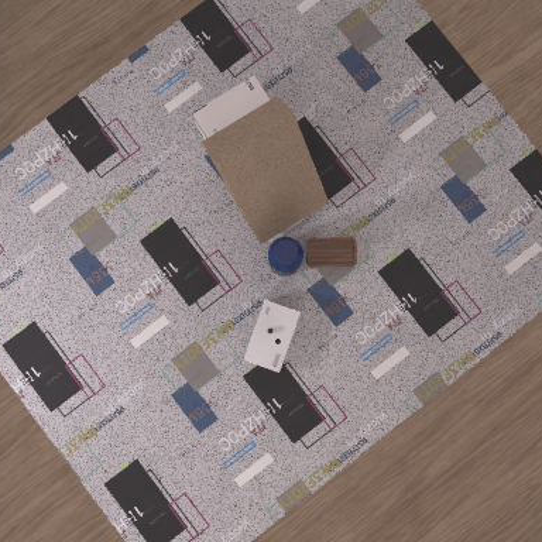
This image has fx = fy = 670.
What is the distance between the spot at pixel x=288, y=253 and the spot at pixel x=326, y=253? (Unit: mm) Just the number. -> 128
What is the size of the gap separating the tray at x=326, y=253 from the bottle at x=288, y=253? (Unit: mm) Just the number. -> 7
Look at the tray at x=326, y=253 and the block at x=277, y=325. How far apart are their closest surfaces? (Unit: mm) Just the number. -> 66
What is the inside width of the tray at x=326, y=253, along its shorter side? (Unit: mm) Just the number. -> 34
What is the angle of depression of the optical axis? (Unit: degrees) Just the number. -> 86
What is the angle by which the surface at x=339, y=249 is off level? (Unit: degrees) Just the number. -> 1
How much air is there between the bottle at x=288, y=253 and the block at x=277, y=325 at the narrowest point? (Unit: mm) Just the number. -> 40
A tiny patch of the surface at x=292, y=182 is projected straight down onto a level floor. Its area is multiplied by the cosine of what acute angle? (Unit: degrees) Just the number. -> 54
